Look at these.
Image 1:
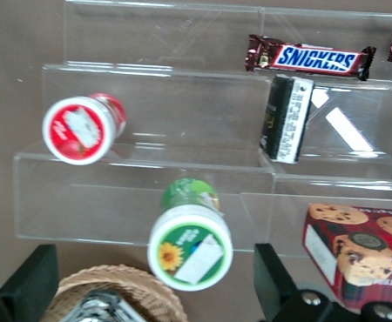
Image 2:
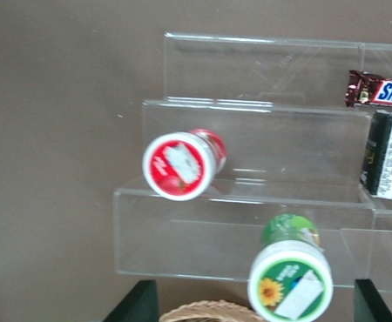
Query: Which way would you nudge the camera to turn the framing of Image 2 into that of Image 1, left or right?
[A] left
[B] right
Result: B
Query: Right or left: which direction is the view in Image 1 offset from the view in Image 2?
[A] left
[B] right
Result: B
